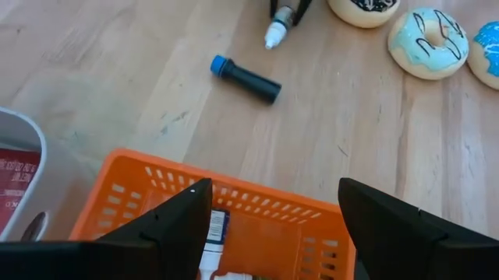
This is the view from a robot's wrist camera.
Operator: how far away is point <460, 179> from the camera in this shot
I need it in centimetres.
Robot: Close to 24.3 cm.
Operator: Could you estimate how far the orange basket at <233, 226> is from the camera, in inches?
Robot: Around 7.7 in.
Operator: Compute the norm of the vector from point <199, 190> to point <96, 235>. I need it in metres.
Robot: I get 0.094 m.
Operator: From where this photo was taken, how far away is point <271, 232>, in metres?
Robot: Depth: 0.198 m.
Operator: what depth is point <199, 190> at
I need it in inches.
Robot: Its depth is about 3.6 in.
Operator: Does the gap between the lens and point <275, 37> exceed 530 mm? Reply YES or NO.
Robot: NO.
